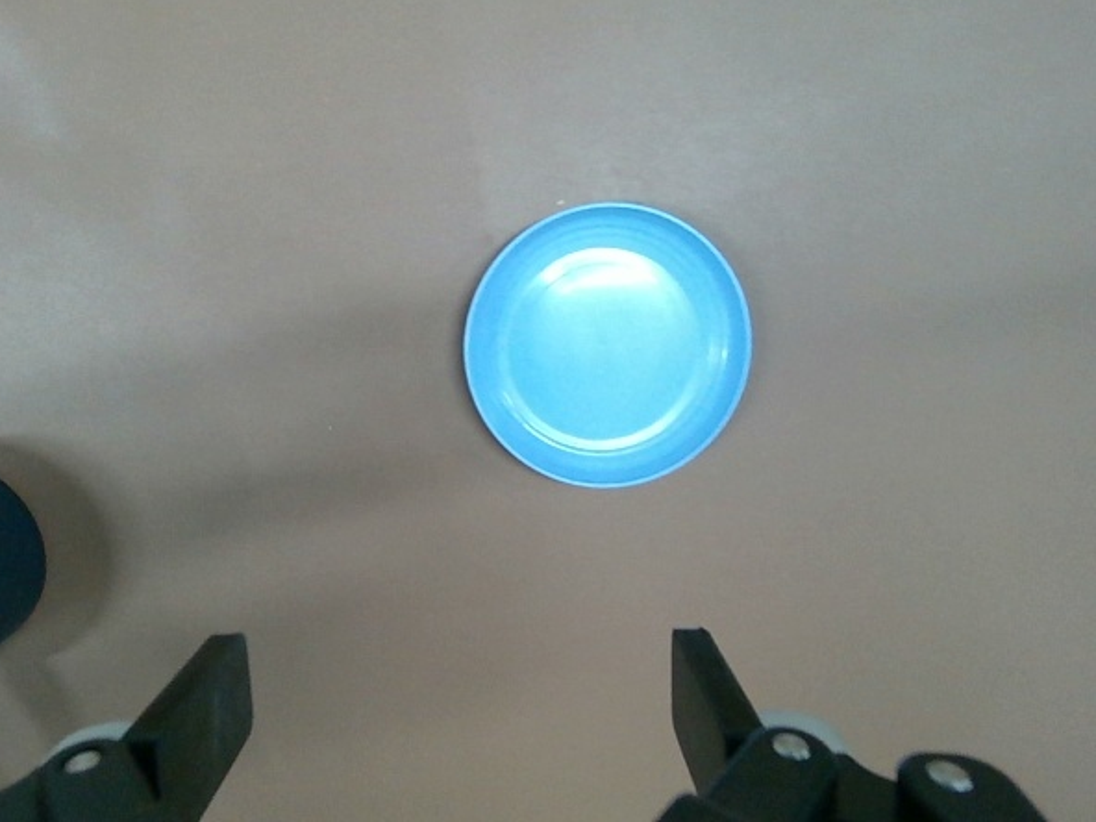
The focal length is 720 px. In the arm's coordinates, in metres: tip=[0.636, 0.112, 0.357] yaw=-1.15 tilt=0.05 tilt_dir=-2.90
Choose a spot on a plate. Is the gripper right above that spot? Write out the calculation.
Plate: pixel (608, 336)
Where the gripper would land: (491, 385)
Offset right in the image ≈ 0.082 m
Offset up in the image ≈ 0.032 m
Image right, in the arm's axes = (cos(yaw), sin(yaw)) = (cos(-1.15), sin(-1.15)) = (0.408, -0.913)
Image up, in the arm's axes = (-sin(yaw), cos(yaw)) = (0.913, 0.408)
Move = offset right · image right + offset up · image up = 0.082 · (0.408, -0.913) + 0.032 · (0.913, 0.408) = (0.063, -0.062) m
Target = tip + move = (0.636, 0.112) + (0.063, -0.062) = (0.699, 0.050) m
Length of the move = √(0.063² + (-0.062)²) = 0.088 m
Lined up (within 0.02 m)? 0.088 ≥ 0.02, so no
